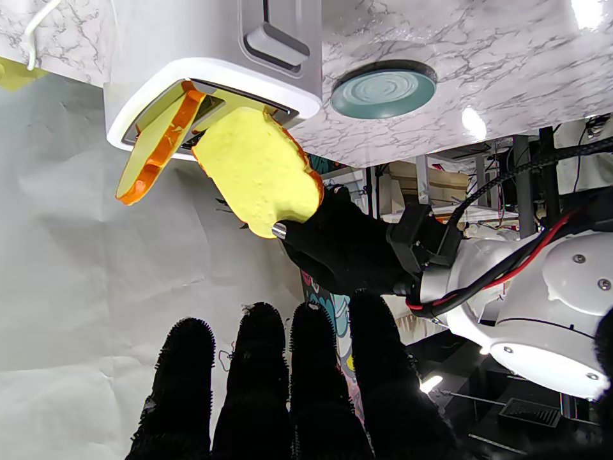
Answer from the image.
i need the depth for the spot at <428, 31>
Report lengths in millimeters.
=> about 461mm
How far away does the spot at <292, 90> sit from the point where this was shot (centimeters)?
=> about 26.6cm
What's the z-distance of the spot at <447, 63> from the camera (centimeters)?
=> about 54.2cm
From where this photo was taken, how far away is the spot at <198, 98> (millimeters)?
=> about 278mm
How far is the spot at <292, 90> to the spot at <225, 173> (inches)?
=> about 5.0in
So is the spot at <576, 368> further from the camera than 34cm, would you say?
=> no
